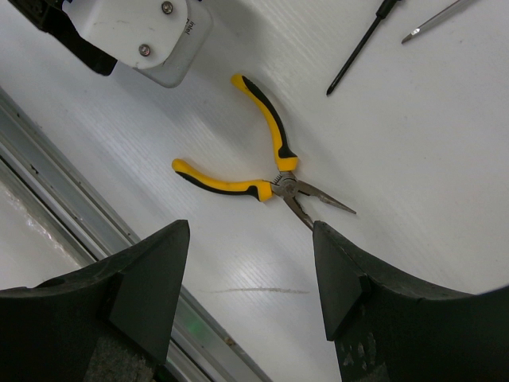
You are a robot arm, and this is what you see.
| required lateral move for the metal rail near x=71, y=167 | left |
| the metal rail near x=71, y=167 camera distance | 30 centimetres |
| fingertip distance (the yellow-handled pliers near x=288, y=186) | 11 centimetres |
